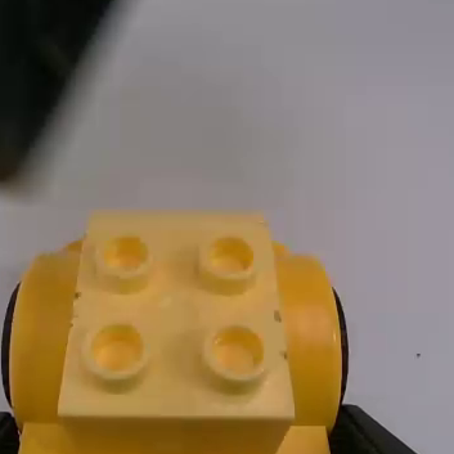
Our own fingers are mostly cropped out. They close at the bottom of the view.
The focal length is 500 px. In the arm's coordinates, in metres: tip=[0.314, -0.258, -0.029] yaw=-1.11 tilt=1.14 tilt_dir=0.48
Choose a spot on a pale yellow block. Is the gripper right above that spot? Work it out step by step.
Pale yellow block: pixel (174, 329)
Spot straight below the gripper: (174, 437)
Gap right in the image ≈ 0.001 m
Gap up in the image ≈ 0.003 m
Image right, in the arm's axes = (cos(yaw), sin(yaw)) = (cos(-1.11), sin(-1.11)) = (0.445, -0.896)
Image up, in the arm's axes = (-sin(yaw), cos(yaw)) = (0.896, 0.445)
Move = gap right × image right + gap up × image up = 0.001 × (0.445, -0.896) + 0.003 × (0.896, 0.445) = (0.003, 0.000) m
New position = tip + move = (0.314, -0.258) + (0.003, 0.000) = (0.317, -0.258) m
Length of the move = √(0.003² + 0.000²) = 0.003 m
Lined up (within 0.02 m)? 0.003 < 0.02, so yes
